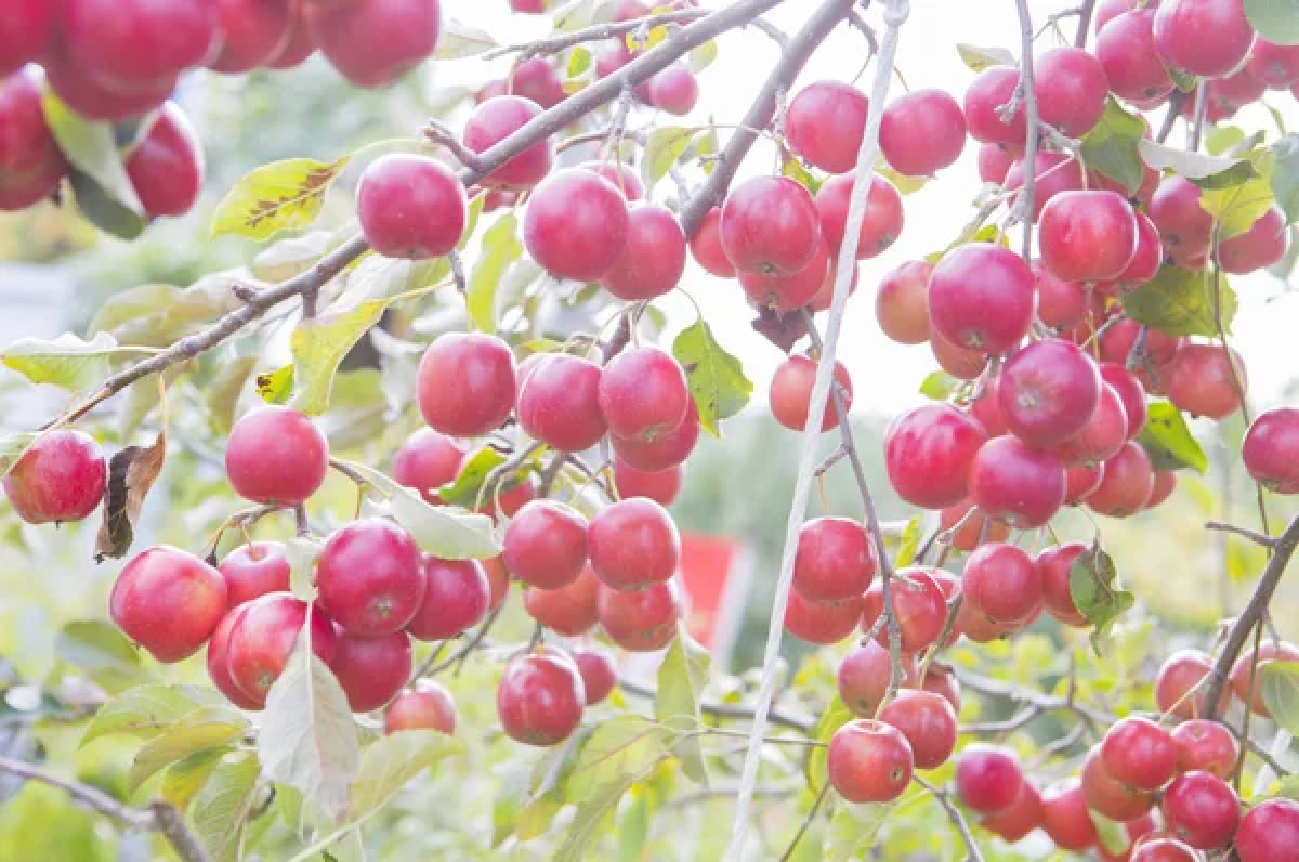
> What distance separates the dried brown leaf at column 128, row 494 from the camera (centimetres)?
Its depth is about 72.3 cm.
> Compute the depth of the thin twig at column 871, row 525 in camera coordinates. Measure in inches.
The camera is 30.2 in from the thin twig at column 871, row 525.
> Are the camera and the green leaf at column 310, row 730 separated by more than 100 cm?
No.
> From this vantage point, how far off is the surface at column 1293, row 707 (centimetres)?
Depth: 82.8 cm.
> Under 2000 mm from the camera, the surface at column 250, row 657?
Yes.
